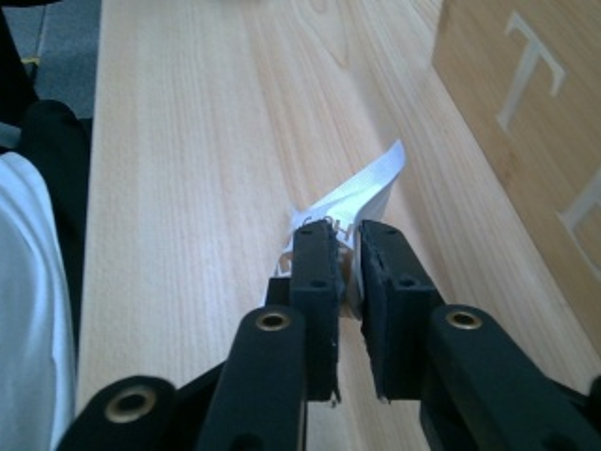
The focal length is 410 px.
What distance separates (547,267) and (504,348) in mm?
91

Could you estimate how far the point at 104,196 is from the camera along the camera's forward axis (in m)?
0.175

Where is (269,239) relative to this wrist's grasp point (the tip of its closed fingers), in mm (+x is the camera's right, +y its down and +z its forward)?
(-23, -3, 42)

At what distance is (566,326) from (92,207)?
181 mm

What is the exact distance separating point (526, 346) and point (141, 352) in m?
0.124

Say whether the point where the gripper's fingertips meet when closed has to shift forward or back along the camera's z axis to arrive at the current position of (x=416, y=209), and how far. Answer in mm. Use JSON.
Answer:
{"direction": "forward", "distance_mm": 41}

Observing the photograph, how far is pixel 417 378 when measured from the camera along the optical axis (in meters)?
0.076

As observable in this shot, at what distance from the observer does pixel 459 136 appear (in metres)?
0.169

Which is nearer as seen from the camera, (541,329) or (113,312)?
(541,329)

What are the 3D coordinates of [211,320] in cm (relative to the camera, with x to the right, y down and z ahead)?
(-3.0, 3.3, 14.0)

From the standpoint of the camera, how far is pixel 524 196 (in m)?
0.140

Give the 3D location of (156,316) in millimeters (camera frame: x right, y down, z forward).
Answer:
(-50, 32, 144)

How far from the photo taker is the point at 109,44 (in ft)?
0.764

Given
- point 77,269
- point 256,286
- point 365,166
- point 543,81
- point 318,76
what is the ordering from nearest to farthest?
point 543,81
point 256,286
point 365,166
point 318,76
point 77,269

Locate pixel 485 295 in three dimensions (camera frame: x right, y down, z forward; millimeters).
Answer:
(61, 23, 132)

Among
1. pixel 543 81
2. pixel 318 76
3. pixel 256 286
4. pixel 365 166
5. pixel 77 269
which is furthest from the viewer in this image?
pixel 77 269

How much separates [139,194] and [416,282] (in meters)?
0.134

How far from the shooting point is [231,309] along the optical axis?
0.141 metres

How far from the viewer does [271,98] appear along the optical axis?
0.194m

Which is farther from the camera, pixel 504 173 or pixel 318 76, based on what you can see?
pixel 318 76

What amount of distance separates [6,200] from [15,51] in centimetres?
23.1

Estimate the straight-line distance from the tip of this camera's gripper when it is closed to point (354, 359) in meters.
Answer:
0.034

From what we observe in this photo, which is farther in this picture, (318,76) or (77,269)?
(77,269)

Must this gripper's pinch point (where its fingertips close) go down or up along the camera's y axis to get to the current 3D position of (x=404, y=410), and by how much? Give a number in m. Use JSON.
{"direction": "down", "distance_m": 0.046}

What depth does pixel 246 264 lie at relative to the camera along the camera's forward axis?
0.150m

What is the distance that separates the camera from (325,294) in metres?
0.074

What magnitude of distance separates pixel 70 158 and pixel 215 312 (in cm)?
20.1
